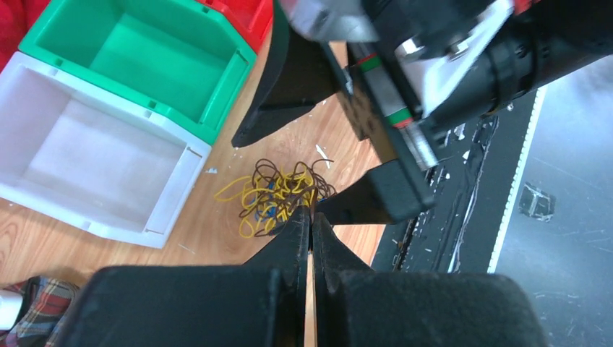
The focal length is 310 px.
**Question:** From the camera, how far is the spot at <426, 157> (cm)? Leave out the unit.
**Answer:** 11.3

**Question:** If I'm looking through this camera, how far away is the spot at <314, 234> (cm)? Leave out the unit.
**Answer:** 11.1

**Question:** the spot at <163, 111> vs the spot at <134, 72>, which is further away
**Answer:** spot at <134, 72>

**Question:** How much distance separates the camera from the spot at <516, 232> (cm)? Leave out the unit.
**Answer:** 43.5

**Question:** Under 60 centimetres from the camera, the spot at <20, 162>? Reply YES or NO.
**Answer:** YES.

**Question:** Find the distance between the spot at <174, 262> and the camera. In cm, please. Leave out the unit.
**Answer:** 35.0

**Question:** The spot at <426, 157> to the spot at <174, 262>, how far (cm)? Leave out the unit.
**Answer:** 32.5

